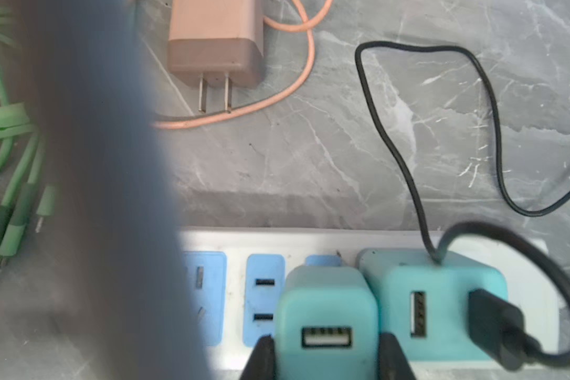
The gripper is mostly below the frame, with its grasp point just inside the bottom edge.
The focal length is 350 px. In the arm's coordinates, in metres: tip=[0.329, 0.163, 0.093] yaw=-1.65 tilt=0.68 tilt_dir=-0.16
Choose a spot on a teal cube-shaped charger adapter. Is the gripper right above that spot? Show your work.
Teal cube-shaped charger adapter: at (326, 310)
Going straight down, the gripper lands at: (331, 355)
Offset right in the picture ~ -0.002 m
Offset up in the picture ~ 0.012 m
Picture right, in the arm's axes = (cos(yaw), sin(yaw)) = (cos(-1.65), sin(-1.65)) = (-0.079, -0.997)
Picture up, in the arm's axes = (-sin(yaw), cos(yaw)) = (0.997, -0.079)
Move = offset right * picture right + offset up * picture up = -0.002 * (-0.079, -0.997) + 0.012 * (0.997, -0.079) = (0.012, 0.001) m
Target = tip + move = (0.329, 0.163) + (0.012, 0.001) = (0.341, 0.164) m
Length of the move = sqrt(0.012**2 + 0.001**2) = 0.012 m
Lined up (within 0.02 m)? 0.012 < 0.02, so yes
